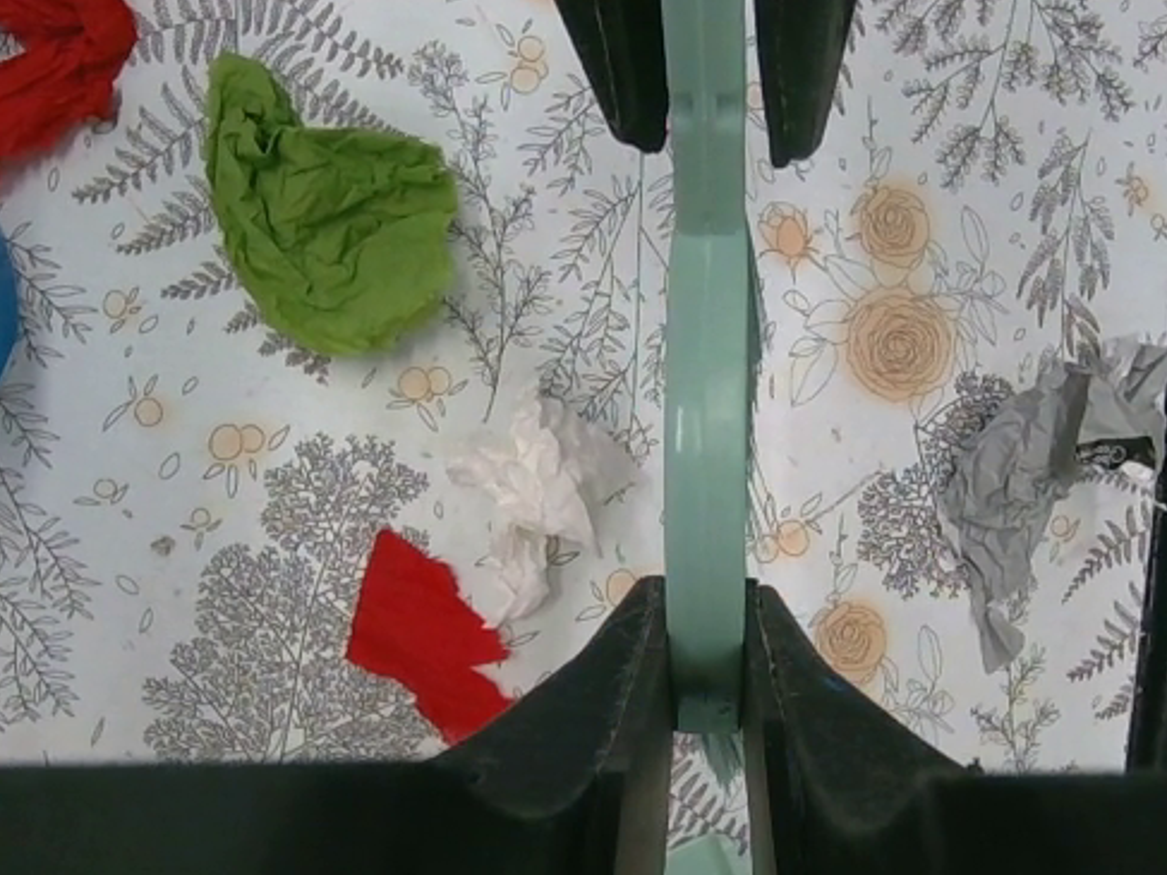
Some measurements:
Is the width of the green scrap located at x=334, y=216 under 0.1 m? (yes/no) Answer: Yes.
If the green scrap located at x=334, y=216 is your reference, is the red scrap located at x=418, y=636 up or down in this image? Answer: Down.
